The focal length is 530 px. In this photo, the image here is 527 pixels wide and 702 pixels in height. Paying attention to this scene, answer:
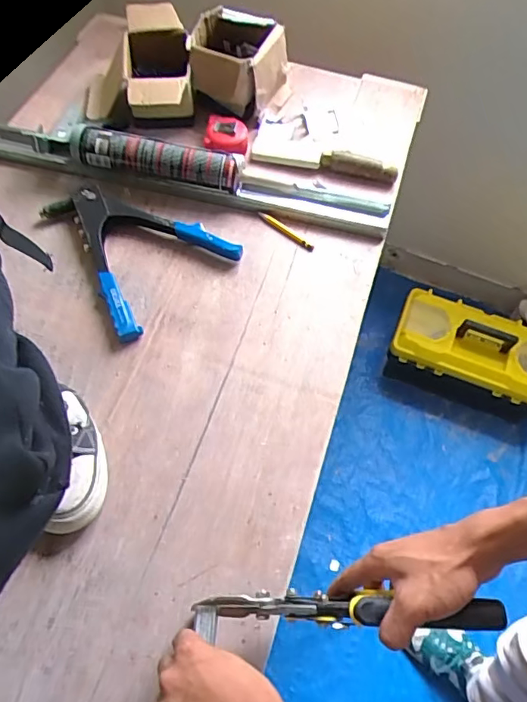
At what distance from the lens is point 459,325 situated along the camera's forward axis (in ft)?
4.304

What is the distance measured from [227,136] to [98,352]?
0.384 metres

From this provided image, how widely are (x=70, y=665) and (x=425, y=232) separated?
129.2 centimetres

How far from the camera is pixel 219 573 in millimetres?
519

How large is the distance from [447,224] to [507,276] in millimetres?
273

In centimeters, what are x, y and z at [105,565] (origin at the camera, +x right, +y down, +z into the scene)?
(-15.4, 20.9, 51.7)

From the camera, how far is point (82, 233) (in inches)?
28.30

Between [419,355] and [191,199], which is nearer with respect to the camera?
[191,199]

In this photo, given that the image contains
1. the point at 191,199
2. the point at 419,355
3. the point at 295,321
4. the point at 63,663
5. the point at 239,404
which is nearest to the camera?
the point at 63,663

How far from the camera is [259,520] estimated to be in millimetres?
547

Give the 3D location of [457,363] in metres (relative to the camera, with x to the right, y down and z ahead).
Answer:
(0.473, 0.030, 1.290)

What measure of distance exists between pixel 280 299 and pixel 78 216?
30.4cm

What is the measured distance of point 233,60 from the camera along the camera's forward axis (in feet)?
2.635

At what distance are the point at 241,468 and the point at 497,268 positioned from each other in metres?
1.216

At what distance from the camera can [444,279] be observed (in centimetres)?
158.7

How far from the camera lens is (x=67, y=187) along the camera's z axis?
78.9 centimetres

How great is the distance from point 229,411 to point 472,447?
96.9 cm

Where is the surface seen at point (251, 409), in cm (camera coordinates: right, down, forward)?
(-1.4, 6.7, 60.8)

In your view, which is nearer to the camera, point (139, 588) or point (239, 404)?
point (139, 588)

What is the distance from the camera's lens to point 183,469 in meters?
0.570

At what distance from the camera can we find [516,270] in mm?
1502

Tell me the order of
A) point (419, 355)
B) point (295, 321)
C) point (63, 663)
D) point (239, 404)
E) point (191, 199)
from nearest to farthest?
point (63, 663) < point (239, 404) < point (295, 321) < point (191, 199) < point (419, 355)
